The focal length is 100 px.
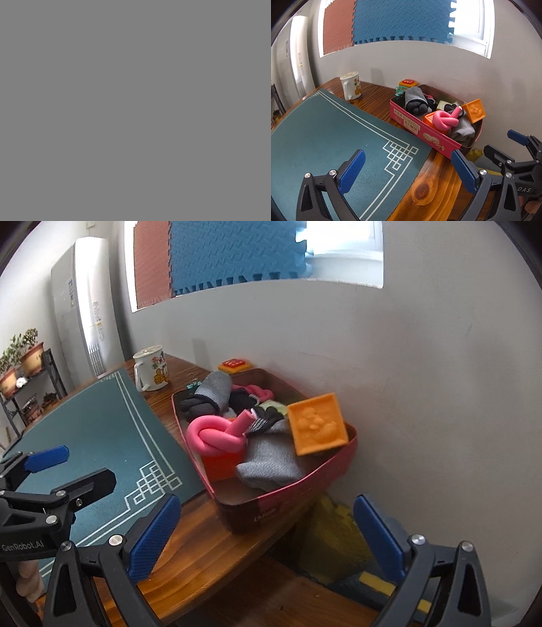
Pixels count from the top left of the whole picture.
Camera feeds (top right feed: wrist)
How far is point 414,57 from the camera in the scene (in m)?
0.338

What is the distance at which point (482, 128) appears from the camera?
0.350 metres

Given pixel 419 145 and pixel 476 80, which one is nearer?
pixel 419 145

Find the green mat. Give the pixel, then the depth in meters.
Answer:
[321, 136], 0.247 meters

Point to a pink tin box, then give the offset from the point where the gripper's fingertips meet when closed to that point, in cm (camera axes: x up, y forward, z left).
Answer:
[424,135], offset (-0.3, 11.1, -4.0)

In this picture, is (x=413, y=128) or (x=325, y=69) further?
(x=325, y=69)

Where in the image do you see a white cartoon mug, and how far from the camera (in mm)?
(351, 88), 367 mm

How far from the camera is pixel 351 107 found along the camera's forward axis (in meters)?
0.355

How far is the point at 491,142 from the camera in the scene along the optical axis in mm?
351

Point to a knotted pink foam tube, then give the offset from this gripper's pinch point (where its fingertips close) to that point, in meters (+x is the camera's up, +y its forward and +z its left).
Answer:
(443, 119), offset (0.035, 0.071, -0.073)

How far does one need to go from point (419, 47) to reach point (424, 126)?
0.916 ft

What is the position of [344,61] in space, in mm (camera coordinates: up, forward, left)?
(392, 534, 430)

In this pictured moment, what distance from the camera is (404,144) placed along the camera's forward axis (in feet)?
0.821

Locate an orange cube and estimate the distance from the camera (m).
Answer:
(474, 110), 0.233 m

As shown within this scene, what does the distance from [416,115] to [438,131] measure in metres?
0.067

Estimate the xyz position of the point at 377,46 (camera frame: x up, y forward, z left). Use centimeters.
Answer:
(32.7, 37.5, 13.6)

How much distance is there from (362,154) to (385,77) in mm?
435

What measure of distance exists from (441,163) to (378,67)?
0.472m

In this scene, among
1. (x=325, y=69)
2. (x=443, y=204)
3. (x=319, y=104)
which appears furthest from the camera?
(x=325, y=69)

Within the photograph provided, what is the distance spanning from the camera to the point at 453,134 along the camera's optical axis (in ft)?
0.737

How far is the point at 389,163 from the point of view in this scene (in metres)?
0.212

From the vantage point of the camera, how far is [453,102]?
310mm
